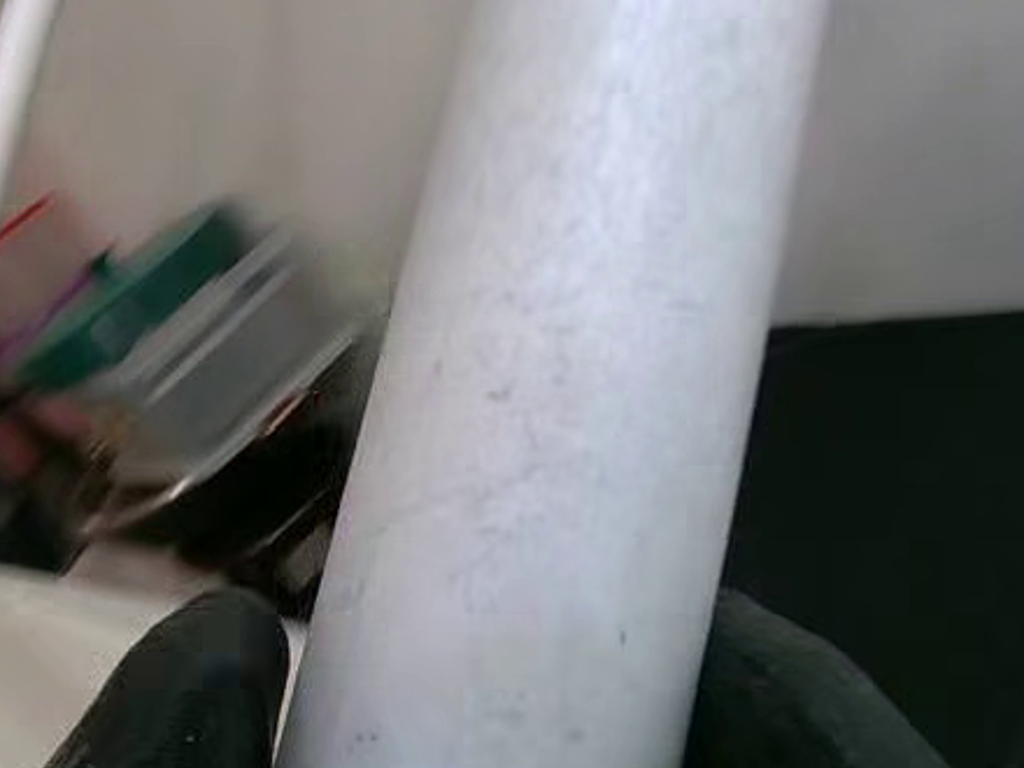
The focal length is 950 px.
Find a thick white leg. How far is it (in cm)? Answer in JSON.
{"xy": [555, 480], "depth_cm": 7.4}
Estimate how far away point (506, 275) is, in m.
0.077
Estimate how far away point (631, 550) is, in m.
0.075
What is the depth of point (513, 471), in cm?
7.5
